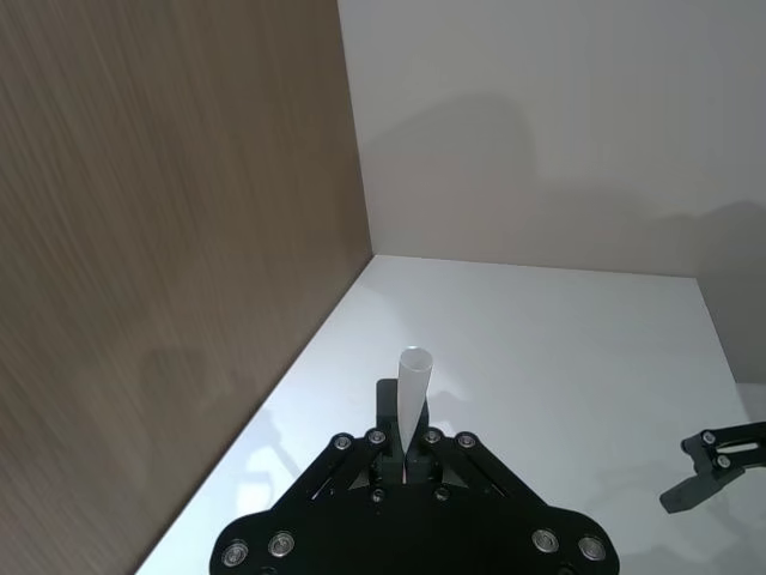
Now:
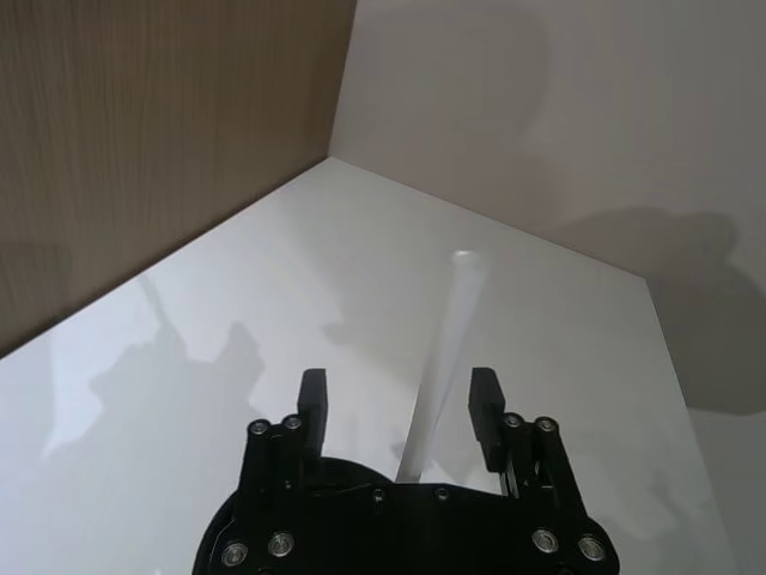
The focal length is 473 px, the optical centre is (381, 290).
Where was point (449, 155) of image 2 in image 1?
[473, 224]
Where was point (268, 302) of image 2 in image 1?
[346, 411]
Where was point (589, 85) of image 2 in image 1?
[572, 136]
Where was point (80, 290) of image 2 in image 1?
[213, 442]
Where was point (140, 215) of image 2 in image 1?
[239, 374]
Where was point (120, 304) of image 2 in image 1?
[241, 444]
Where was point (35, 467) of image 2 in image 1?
out of view
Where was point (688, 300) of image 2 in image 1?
[750, 287]
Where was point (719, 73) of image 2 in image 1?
[687, 91]
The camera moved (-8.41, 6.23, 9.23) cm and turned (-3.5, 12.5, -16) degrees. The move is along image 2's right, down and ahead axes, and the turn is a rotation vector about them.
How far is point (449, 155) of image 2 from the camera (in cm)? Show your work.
Same point in image 1: (473, 224)
Lens distortion: small
Without the rotation = (473, 224) rotated by (3.5, -12.5, 16) degrees = (389, 210)
Shift in x = 389 − 449 = -60 px
Pixels from centre = 389 − 381 = 8 px
Depth = (focal length × move right − pixels from centre × move ahead) ÷ shift = (473 × (-8.41) − 8 × 9.23) ÷ (-60) = (-3977.93 − 73.84) ÷ (-60) = -4051.77 ÷ (-60) = 67.5 cm
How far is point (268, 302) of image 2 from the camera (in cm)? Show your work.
Same point in image 1: (346, 411)
Lens distortion: small
Without the rotation = (346, 411) rotated by (3.5, -12.5, 16) degrees = (212, 357)
Shift in x = 212 − 268 = -56 px
Pixels from centre = 212 − 381 = -169 px
Depth = (focal length × move right − pixels from centre × move ahead) ÷ shift = (473 × (-8.41) − (-169) × 9.23) ÷ (-56) = (-3977.93 − (-1559.87)) ÷ (-56) = -2418.06 ÷ (-56) = 43.2 cm
